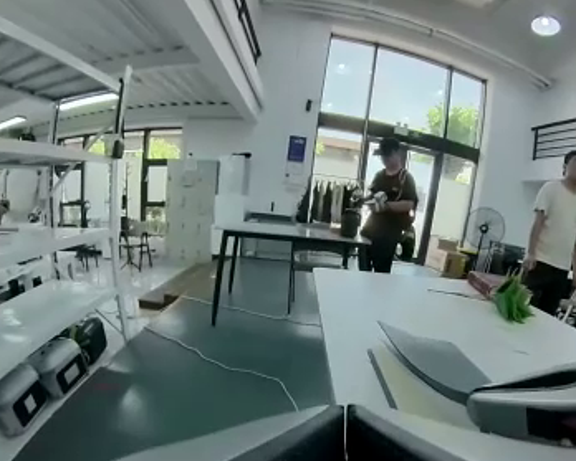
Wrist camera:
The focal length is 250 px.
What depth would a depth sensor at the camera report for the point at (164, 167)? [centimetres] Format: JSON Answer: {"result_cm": 506}
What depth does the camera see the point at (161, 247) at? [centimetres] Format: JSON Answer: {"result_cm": 508}
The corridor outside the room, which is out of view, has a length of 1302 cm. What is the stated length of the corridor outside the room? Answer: The stated length of the corridor is 1302 cm.
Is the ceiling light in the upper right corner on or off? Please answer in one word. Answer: On
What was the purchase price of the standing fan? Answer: Cannot be determined from the photo
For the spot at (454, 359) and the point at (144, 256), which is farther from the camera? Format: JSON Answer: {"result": "point at (144, 256)"}
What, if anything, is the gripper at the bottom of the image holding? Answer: Nothing
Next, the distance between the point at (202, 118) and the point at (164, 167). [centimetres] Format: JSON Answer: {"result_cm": 123}
